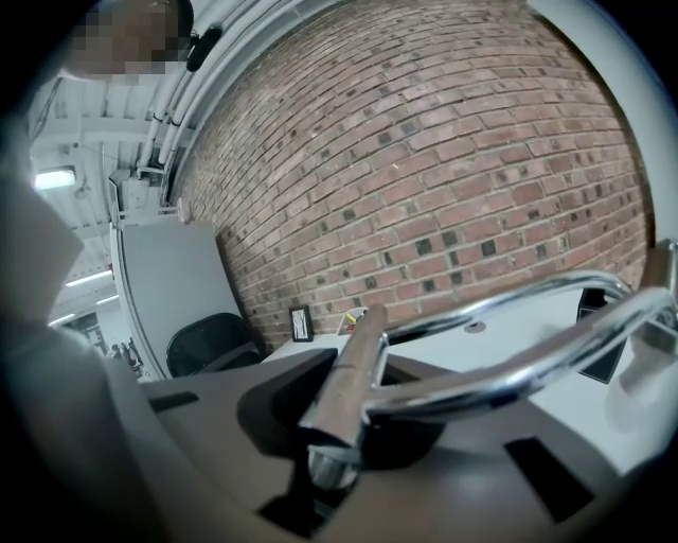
In camera coordinates, pixel (314, 217) has a depth of 555 millimetres.
Along the camera's viewing axis, pixel (277, 298) is 734 millimetres out.
Of pixel (395, 205) and pixel (236, 363), the one sitting further away is pixel (236, 363).
